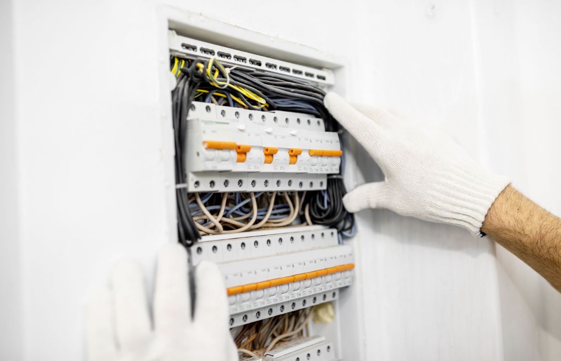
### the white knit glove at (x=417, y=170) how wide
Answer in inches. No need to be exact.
4 inches.

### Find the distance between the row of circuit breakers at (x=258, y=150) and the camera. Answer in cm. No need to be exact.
55 centimetres.

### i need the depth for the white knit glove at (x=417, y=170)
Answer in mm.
578 millimetres.

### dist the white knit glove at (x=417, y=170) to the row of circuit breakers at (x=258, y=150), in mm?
189 millimetres.

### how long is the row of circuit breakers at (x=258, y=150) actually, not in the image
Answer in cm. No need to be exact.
18 centimetres.

